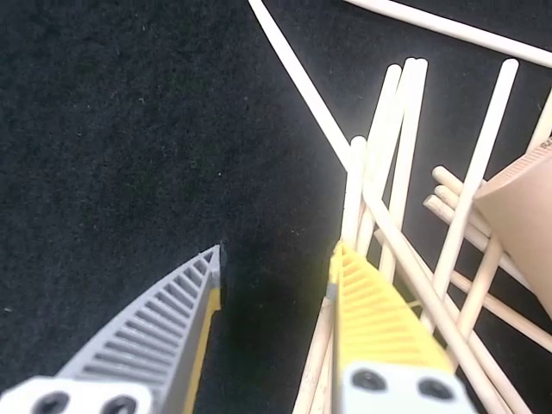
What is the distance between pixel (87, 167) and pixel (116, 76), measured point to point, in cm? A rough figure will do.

As the crow flies, pixel (87, 167) to pixel (116, 76) is 4 centimetres.

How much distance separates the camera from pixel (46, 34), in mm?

Pixel (46, 34) is at a depth of 156 millimetres.

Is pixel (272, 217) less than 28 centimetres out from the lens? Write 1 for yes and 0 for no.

1

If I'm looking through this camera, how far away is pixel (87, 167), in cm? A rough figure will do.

The camera sees pixel (87, 167) at a depth of 15 centimetres.

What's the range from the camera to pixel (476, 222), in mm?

The camera is separated from pixel (476, 222) by 151 millimetres.

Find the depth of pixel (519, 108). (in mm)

The estimated depth of pixel (519, 108) from the camera is 167 millimetres.

